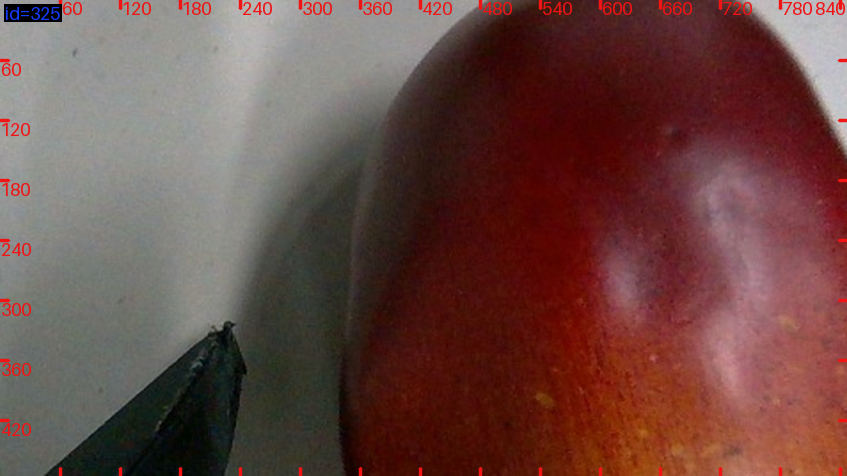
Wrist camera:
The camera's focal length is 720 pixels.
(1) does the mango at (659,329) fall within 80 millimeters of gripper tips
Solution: yes
